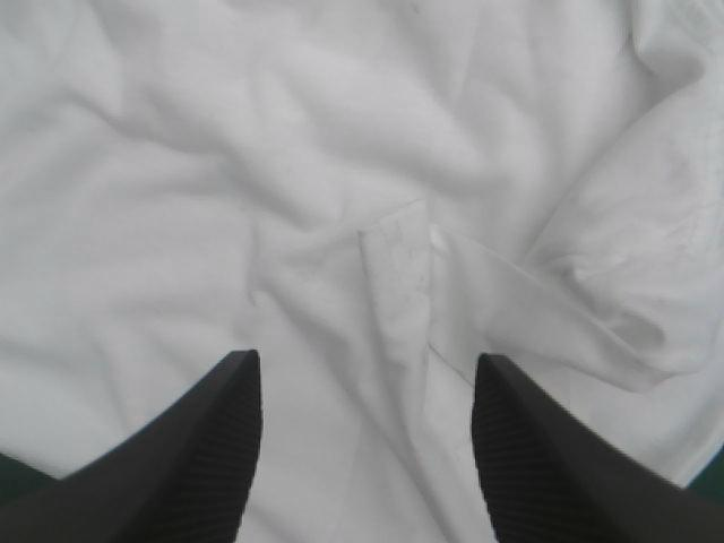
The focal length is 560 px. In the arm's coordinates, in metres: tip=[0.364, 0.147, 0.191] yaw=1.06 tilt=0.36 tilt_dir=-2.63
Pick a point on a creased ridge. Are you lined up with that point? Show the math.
Creased ridge: pixel (396, 260)
Where the gripper would land: (441, 289)
Error right in the image ~ -0.018 m
Error up in the image ~ 0.010 m
Image right, in the arm's axes = (cos(yaw), sin(yaw)) = (cos(1.06), sin(1.06)) = (0.489, 0.872)
Image up, in the arm's axes = (-sin(yaw), cos(yaw)) = (-0.872, 0.489)
Move = error right * image right + error up * image up = -0.018 * (0.489, 0.872) + 0.010 * (-0.872, 0.489) = (-0.018, -0.011) m
Goal = tip + move = (0.364, 0.147) + (-0.018, -0.011) = (0.346, 0.136) m
Length of the move = sqrt((-0.018)**2 + (-0.011)**2) = 0.021 m
Lined up (within 0.02 m)? 0.021 >= 0.02, so no
